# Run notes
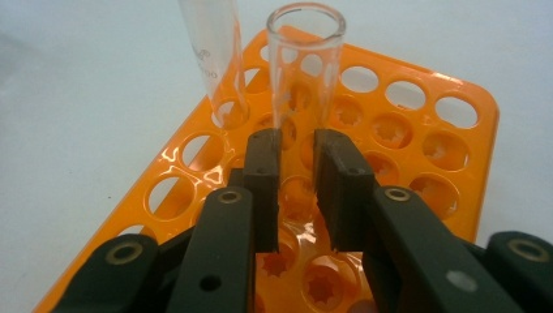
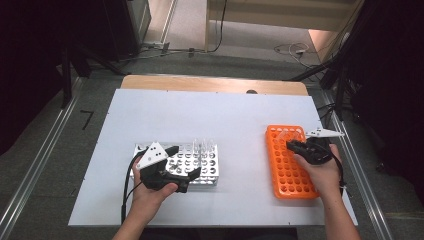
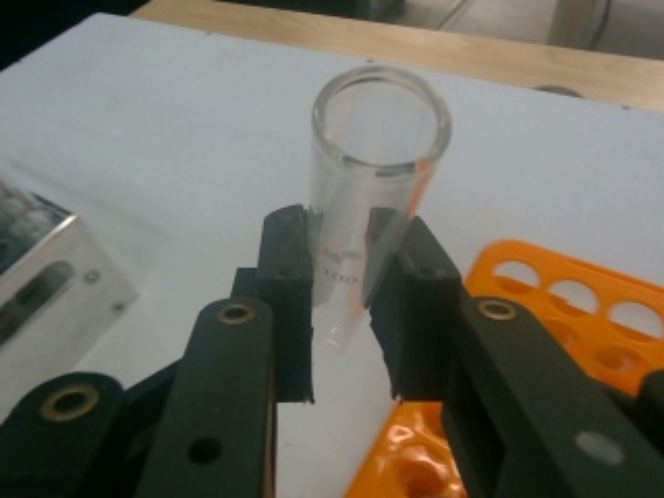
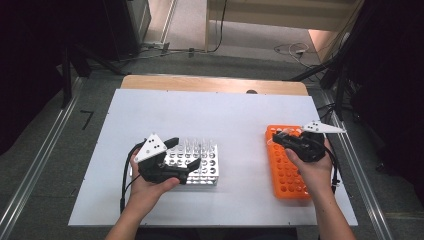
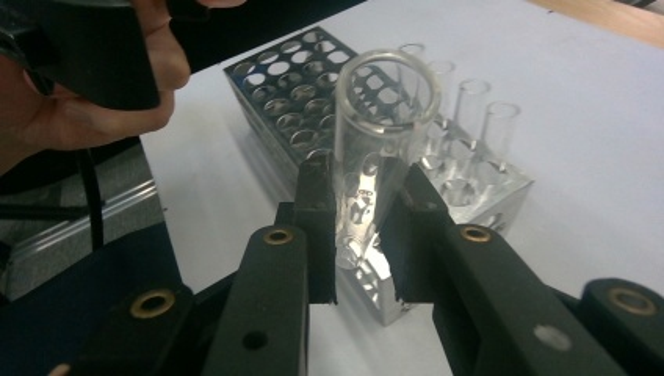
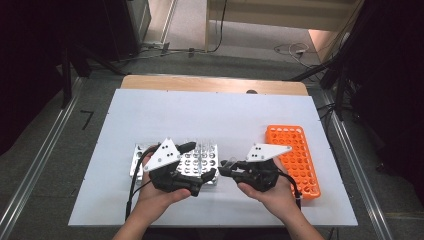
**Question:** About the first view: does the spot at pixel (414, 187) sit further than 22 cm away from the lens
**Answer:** No.

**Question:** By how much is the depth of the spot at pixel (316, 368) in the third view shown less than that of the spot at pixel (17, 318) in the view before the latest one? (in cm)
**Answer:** 7.6 cm.

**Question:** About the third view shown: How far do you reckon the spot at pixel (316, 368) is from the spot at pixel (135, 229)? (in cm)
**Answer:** 16.9 cm.

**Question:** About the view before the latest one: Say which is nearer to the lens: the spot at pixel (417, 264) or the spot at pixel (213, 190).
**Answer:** The spot at pixel (417, 264).

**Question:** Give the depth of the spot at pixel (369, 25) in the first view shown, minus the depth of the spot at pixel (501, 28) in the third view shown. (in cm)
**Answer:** -143.6 cm.

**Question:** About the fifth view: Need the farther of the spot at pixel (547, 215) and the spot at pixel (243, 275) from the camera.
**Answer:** The spot at pixel (547, 215).

